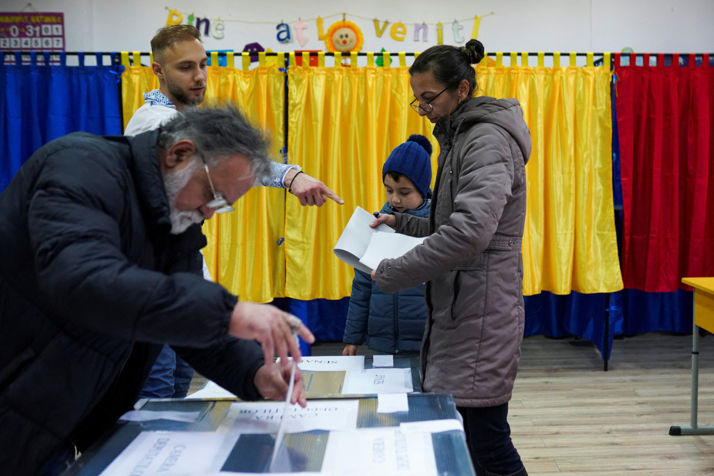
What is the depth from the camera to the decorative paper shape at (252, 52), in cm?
432.0
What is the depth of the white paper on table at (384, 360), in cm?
146.4
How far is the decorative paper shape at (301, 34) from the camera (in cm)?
432.4
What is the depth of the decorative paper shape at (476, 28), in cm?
432.8
